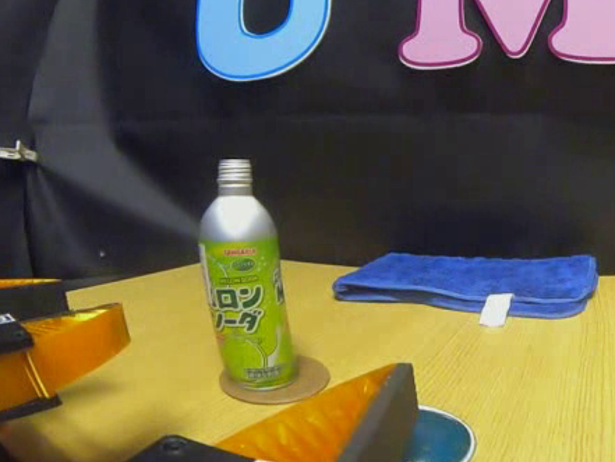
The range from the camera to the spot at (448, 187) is 0.638 m.
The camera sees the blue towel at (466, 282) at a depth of 0.566 m.
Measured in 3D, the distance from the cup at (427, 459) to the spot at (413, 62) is 0.578 m.
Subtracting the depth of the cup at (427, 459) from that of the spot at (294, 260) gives 0.670 m.
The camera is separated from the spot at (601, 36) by 0.432 m.
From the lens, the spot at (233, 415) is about 0.321 m away.
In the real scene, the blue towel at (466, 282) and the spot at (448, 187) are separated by 0.171 m, point to point.
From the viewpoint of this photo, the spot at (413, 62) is 0.590 m away.
